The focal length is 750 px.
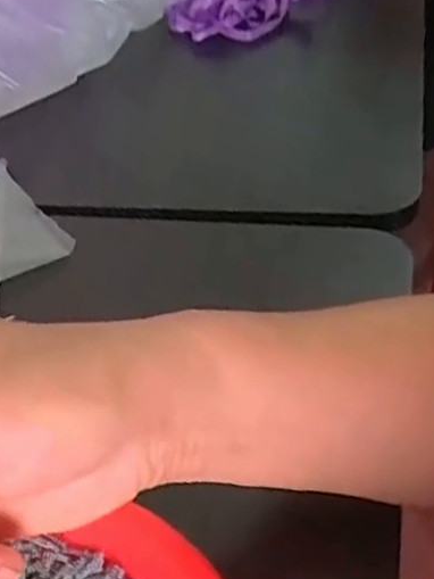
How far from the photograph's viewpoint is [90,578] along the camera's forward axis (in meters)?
0.297

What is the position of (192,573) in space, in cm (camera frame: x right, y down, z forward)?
(-0.9, 10.9, 28.4)

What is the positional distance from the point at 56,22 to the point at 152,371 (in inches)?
19.23

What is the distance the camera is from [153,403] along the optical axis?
22.5 cm

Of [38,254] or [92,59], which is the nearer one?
[38,254]

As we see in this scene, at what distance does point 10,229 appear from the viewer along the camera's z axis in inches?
19.69

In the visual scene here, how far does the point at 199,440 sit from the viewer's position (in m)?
0.239

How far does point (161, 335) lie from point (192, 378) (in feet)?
0.055

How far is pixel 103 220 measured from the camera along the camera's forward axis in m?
0.514

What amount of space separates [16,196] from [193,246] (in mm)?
132

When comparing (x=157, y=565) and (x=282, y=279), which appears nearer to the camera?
(x=157, y=565)

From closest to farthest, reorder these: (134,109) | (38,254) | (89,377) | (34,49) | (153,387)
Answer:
1. (89,377)
2. (153,387)
3. (38,254)
4. (34,49)
5. (134,109)

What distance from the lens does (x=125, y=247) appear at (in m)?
0.518

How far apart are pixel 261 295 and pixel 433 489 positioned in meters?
0.231

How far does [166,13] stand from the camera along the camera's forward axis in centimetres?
74.7

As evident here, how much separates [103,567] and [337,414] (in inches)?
4.66

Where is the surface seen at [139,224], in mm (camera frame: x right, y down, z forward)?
(-54, -44, 511)

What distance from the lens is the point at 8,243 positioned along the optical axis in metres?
0.490

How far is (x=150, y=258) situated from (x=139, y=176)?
0.245 meters

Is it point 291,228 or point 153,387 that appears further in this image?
point 291,228

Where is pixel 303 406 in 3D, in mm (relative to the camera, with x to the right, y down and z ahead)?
(29, 40, 255)

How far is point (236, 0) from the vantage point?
72.2cm

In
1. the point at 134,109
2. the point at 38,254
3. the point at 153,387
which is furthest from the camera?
the point at 134,109
